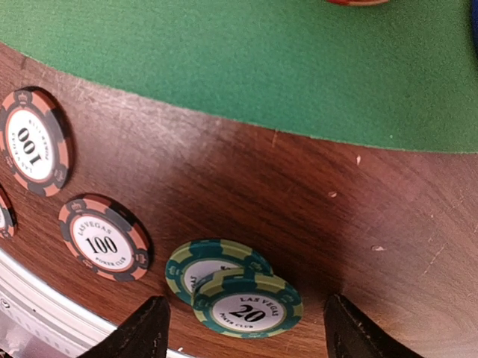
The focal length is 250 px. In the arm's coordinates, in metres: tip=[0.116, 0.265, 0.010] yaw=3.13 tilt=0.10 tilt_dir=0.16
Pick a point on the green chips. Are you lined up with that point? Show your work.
Green chips: at (246, 306)
Going straight down, the gripper lands at: (246, 312)
Offset right in the image ~ 0.001 m
Offset up in the image ~ 0.014 m
Image right, in the arm's axes = (cos(yaw), sin(yaw)) = (cos(3.13), sin(3.13)) = (-1.000, 0.012)
Image up, in the arm's axes = (-sin(yaw), cos(yaw)) = (-0.012, -1.000)
Move = offset right * image right + offset up * image up = 0.001 * (-1.000, 0.012) + 0.014 * (-0.012, -1.000) = (-0.001, -0.014) m
Target = tip + move = (0.116, 0.265) + (-0.001, -0.014) = (0.115, 0.251) m
Distance to move = sqrt((-0.001)**2 + (-0.014)**2) = 0.014 m
Lined up (within 0.02 m)? 0.014 < 0.02, so yes
